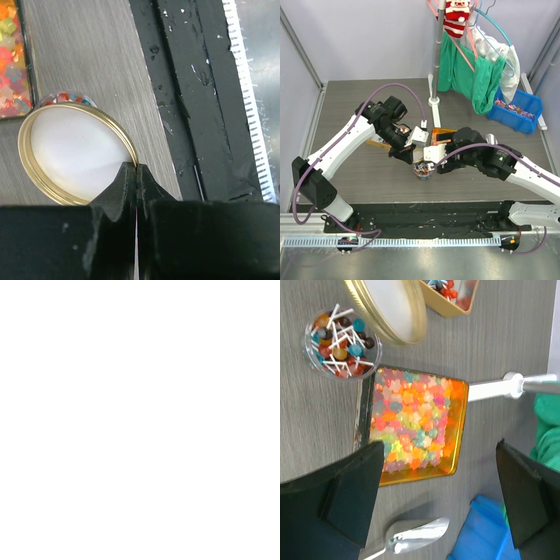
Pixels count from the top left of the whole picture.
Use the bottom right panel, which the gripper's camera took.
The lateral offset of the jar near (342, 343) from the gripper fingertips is 11.5 cm to the left.
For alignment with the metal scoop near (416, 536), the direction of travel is left.
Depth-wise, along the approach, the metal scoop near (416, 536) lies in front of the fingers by 1.4 cm.
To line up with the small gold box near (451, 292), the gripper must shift right.
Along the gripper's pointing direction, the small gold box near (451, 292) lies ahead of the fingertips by 32.7 cm.
